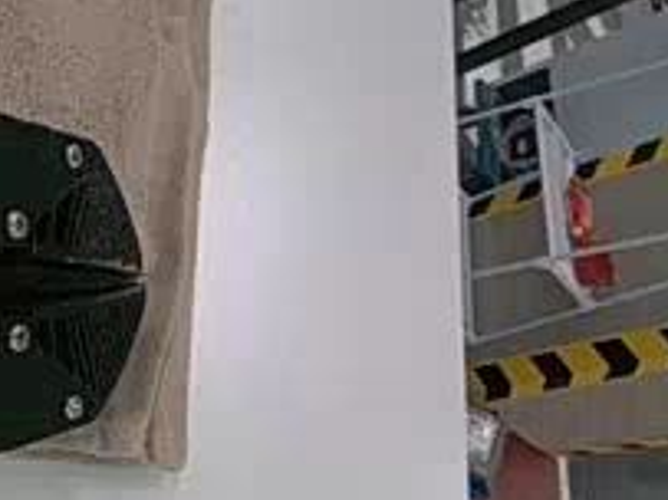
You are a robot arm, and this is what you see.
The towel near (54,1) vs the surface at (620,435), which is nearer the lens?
the towel near (54,1)

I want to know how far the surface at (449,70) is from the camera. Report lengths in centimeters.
approximately 52.2 centimeters

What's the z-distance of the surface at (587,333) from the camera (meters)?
approximately 2.009 meters

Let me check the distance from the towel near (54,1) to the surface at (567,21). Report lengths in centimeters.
approximately 197.5 centimeters

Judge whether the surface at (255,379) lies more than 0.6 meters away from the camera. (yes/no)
no

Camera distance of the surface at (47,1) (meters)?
approximately 0.232 meters

